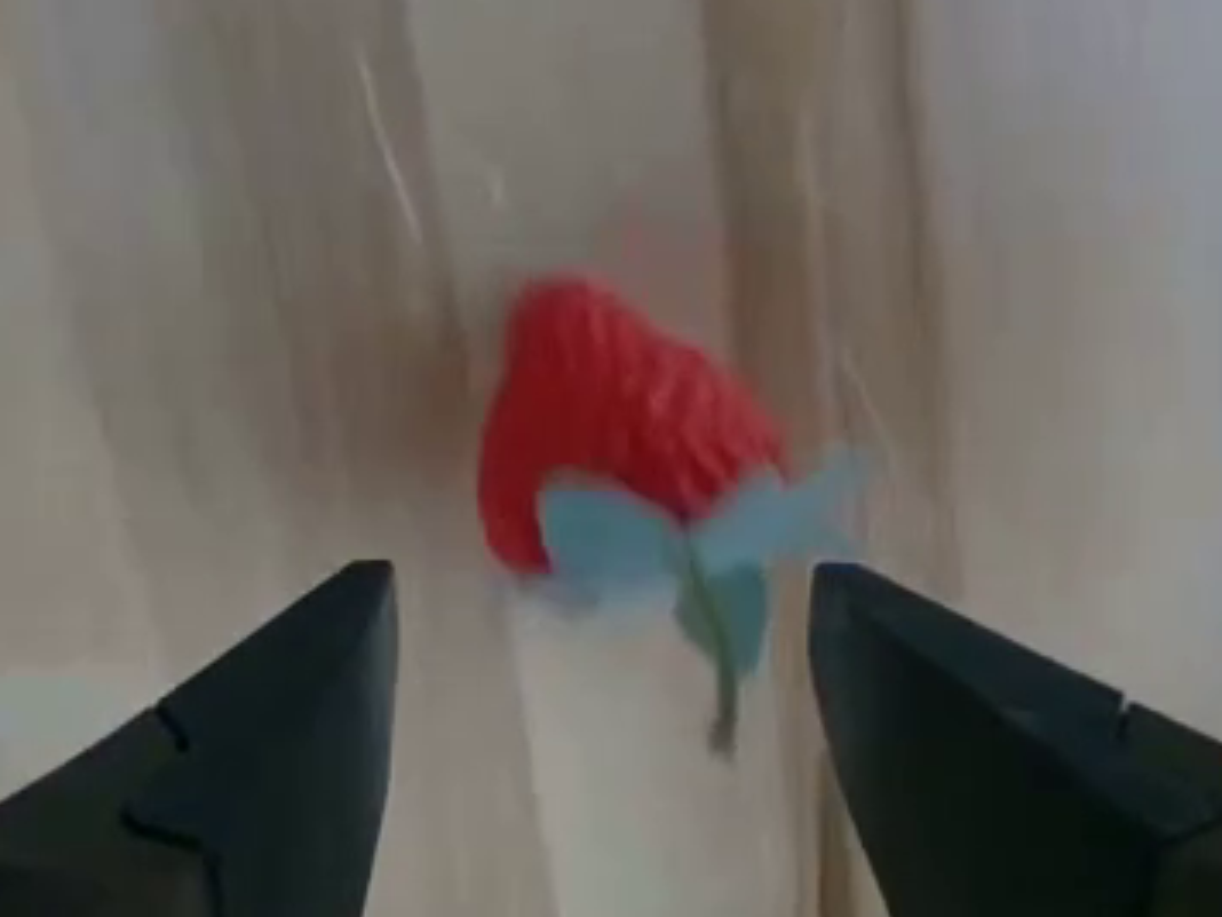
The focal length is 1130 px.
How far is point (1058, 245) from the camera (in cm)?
13.0
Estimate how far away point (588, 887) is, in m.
0.151
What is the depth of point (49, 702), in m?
0.138
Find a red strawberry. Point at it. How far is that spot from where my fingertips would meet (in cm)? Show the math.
Where the fingertips would meet: at (634, 612), depth ≈ 10.9 cm
Red strawberry: at (619, 406), depth ≈ 12.3 cm
Forward = object depth − fingertip depth = 12.3 − 10.9 = 1.4 cm
Right of the fingertips ≈ 0.0 cm
Down from the fingertips ≈ -2.0 cm
Distance = √(forward² + right² + down²) = √(1.4² + 0.0² + (-2.0)²) = 2.4 cm
